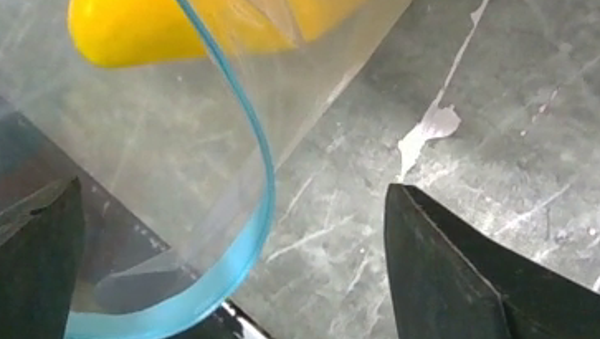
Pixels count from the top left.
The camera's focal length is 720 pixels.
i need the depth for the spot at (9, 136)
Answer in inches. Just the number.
17
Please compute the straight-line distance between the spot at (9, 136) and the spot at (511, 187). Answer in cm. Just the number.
30
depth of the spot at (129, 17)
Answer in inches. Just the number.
8
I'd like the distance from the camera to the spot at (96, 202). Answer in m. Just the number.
0.40
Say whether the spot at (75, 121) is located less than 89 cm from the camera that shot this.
Yes
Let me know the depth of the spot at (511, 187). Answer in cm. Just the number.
26
